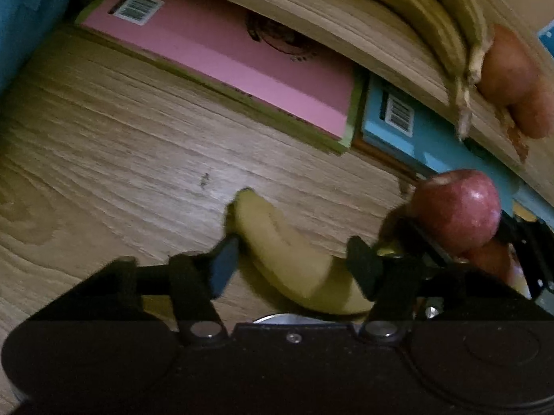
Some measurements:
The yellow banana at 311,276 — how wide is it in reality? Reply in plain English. I'd put it at 3.1 cm.
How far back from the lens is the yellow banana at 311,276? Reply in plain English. 15.1 cm, roughly.
